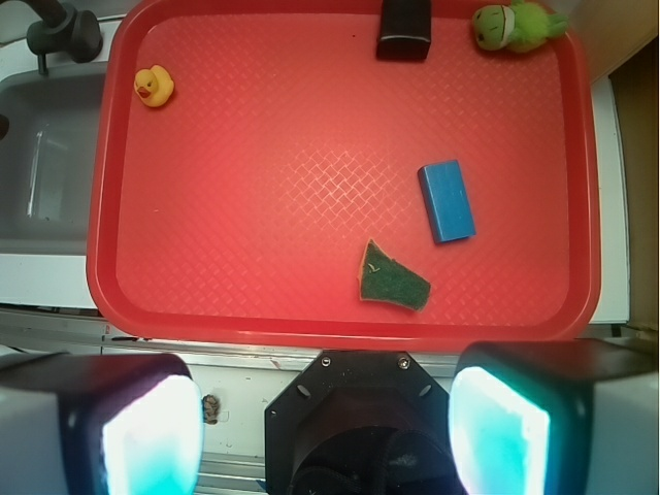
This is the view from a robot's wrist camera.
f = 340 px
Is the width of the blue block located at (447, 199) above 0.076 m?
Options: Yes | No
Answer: No
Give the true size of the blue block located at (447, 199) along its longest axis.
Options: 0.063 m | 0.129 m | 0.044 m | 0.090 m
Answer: 0.063 m
